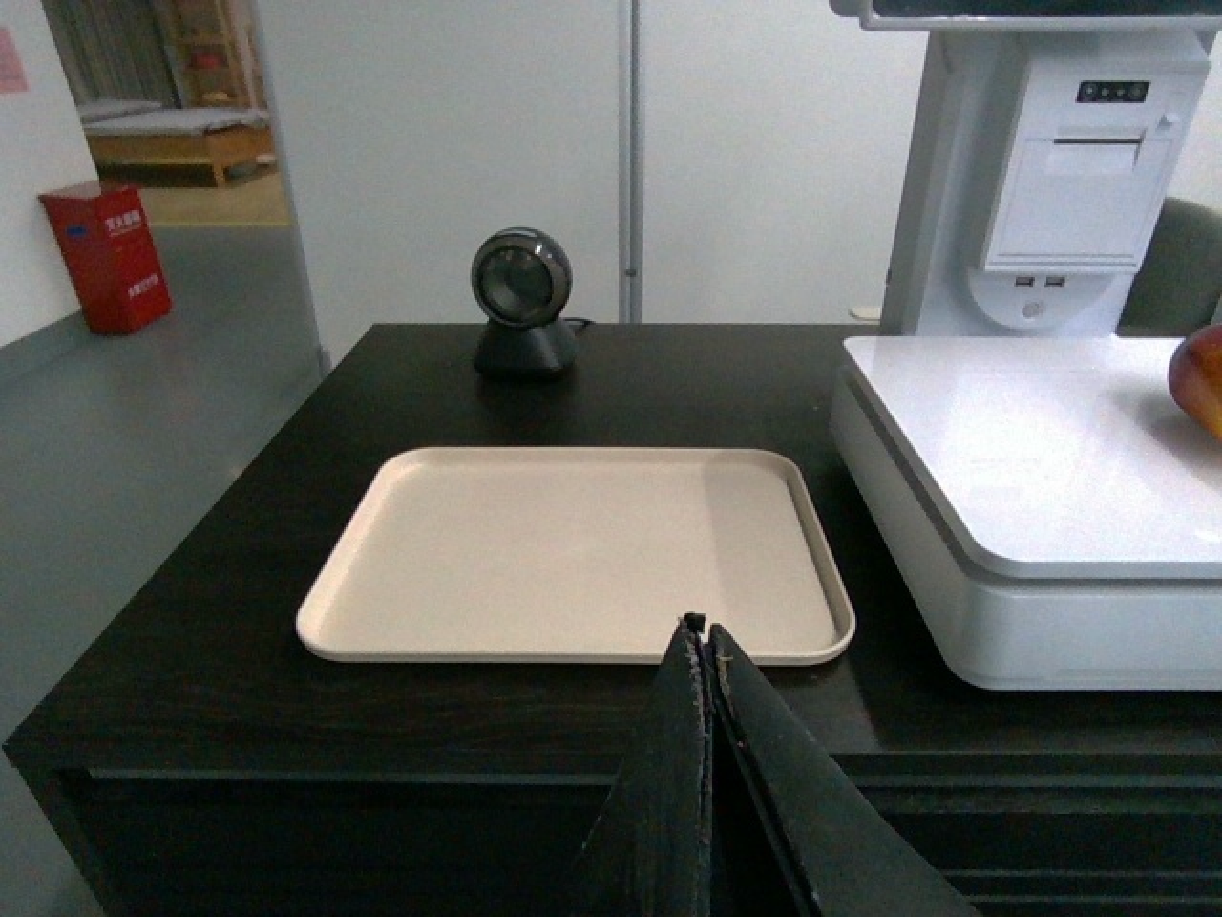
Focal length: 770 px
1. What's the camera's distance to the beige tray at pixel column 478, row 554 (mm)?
492 mm
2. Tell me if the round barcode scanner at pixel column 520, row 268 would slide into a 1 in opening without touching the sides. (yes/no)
no
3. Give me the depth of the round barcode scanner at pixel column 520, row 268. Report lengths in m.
0.705 m
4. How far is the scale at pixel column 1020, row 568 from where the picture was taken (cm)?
33.9 cm
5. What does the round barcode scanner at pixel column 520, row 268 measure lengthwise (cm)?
13.6 cm
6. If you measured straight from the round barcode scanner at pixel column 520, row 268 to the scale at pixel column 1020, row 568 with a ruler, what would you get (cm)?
51.1 cm
